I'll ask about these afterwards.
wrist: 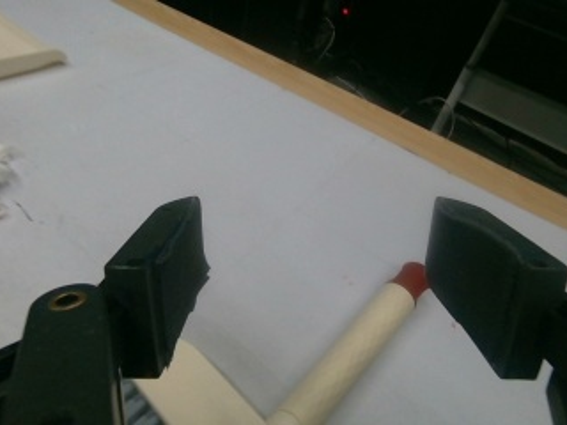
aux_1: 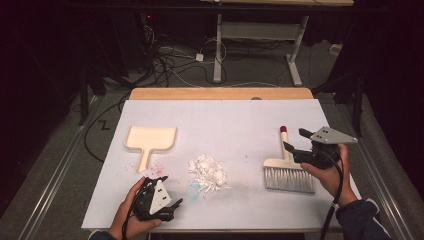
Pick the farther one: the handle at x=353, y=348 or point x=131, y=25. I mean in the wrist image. Point x=131, y=25.
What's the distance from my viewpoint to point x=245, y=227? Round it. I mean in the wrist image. Approximately 0.28 m.
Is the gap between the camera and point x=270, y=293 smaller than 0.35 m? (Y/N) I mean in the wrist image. Y.
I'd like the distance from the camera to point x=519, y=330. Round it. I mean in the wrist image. Approximately 0.07 m.
